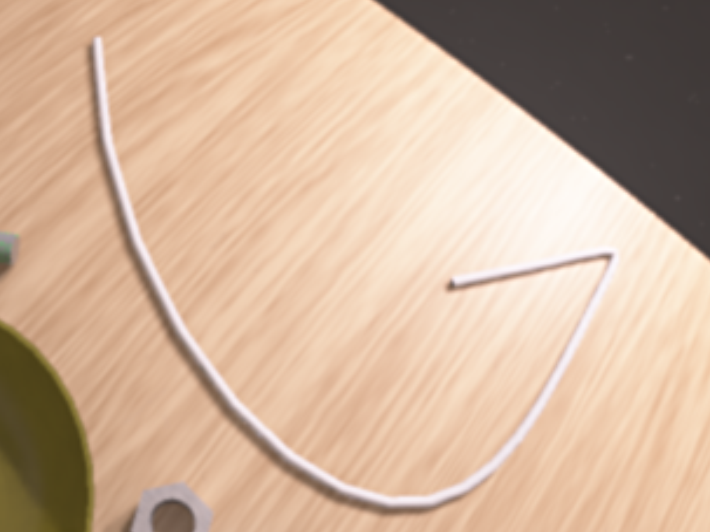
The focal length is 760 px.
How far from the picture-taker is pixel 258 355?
1.435 ft

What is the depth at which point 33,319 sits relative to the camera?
416mm

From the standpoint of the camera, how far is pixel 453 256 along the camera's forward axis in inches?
19.39

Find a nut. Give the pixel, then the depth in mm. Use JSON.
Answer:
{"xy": [162, 500], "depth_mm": 373}

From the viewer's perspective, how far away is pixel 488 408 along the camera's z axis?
0.453m

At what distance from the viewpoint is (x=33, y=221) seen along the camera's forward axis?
1.444 ft

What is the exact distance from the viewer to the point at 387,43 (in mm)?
557
